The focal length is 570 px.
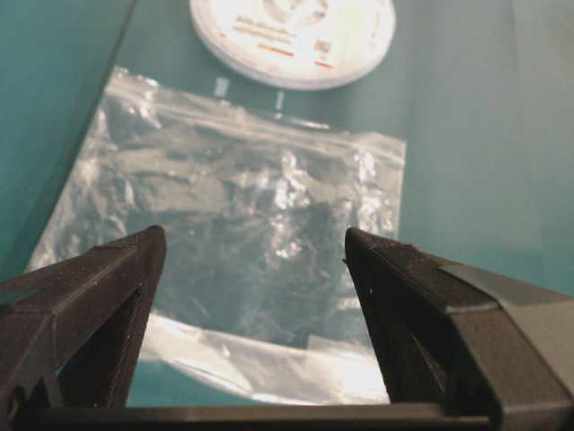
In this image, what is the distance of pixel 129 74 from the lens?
1.470 ft

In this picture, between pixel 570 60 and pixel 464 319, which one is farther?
pixel 570 60

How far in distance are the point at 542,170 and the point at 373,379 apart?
0.236 m

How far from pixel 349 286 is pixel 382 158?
0.377 feet

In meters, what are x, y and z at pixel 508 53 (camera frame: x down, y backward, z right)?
(-0.148, -0.530, 0.216)

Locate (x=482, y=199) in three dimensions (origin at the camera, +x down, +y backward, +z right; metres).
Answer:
(-0.009, -0.439, 0.159)

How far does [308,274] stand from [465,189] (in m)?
0.150

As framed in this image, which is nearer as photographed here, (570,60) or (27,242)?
(27,242)

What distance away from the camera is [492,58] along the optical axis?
1.715 ft

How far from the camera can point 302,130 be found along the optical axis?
44.5 centimetres

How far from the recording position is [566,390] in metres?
0.070

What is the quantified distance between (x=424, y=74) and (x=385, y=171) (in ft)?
0.386

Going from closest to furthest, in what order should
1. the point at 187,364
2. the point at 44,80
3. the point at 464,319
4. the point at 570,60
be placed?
1. the point at 464,319
2. the point at 187,364
3. the point at 44,80
4. the point at 570,60

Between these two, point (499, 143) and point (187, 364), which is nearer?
point (187, 364)

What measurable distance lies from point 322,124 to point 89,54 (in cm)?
19.4

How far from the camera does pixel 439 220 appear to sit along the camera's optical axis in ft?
1.386

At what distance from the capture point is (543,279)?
1.349ft

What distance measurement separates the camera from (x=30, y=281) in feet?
0.323

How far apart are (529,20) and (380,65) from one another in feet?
0.598

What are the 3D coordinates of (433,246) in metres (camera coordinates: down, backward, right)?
(0.025, -0.410, 0.113)

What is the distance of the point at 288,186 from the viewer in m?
0.416

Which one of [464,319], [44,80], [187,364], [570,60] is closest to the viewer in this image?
[464,319]

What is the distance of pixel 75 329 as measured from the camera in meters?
0.094
